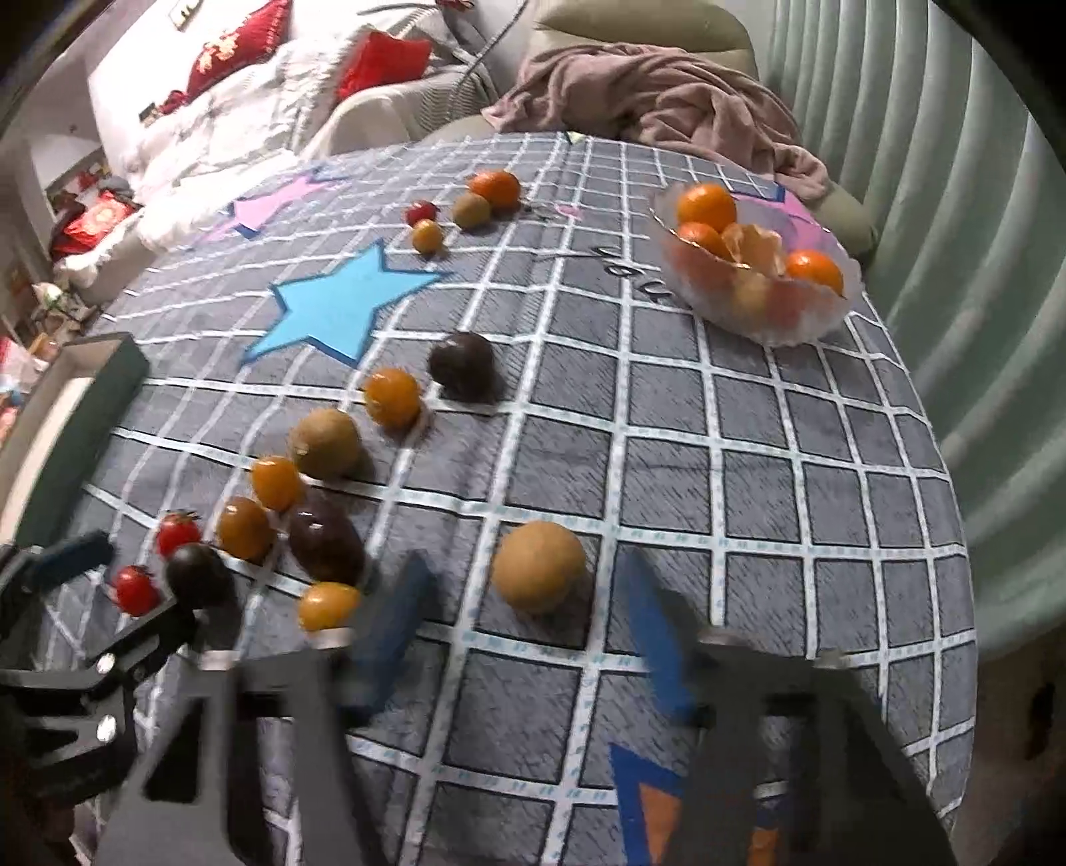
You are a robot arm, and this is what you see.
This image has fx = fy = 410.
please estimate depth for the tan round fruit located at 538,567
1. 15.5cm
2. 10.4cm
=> 2
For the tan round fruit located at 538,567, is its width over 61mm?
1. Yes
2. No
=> 2
